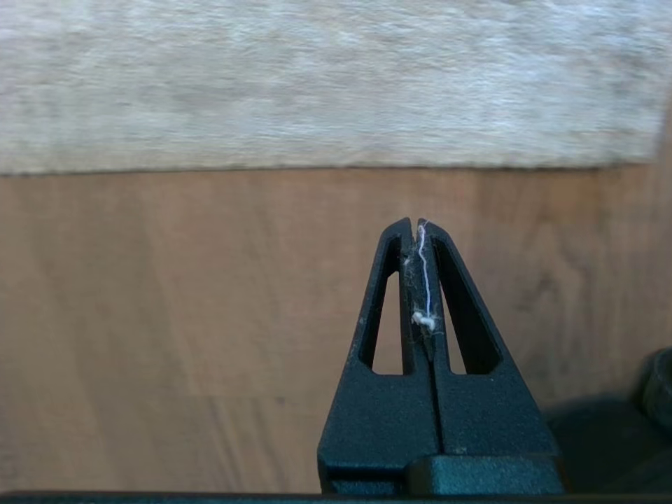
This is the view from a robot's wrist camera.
Q: Tell me the distance from the viewpoint to the rug at <291, 77>.
A: 400 mm
Q: Which one is more distant from the lens: the spot at <517, 128> or the spot at <485, 253>?
A: The spot at <485, 253>
Q: How far into the scene is the spot at <104, 101>, counting from the camera?
A: 429 mm
